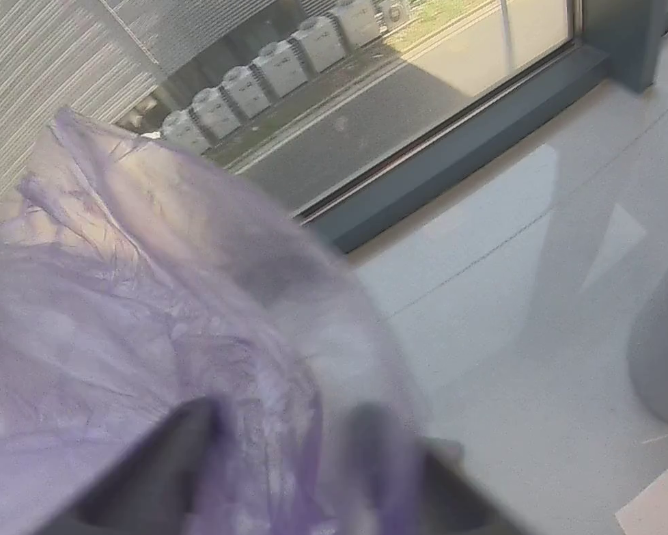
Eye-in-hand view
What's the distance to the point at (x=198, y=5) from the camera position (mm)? About 328 mm from the camera.
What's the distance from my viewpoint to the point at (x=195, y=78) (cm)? Around 39.4 cm.
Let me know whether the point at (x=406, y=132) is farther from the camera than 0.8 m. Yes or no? No.
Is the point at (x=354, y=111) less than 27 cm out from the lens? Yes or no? No.
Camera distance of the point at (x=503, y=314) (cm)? Approximately 47.9 cm.
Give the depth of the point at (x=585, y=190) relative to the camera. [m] Its depth is about 0.510 m.
